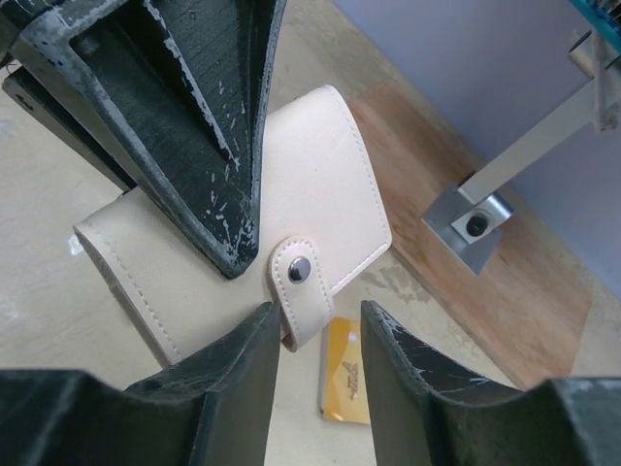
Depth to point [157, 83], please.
10.8 cm
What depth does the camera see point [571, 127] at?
38.9 cm
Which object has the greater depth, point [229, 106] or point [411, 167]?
Point [411, 167]
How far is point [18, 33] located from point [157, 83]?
3.2 cm
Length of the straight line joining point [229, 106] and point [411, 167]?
45.5 cm
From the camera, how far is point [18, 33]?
8.0 cm
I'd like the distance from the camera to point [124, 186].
12.7 cm
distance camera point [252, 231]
13.3 cm
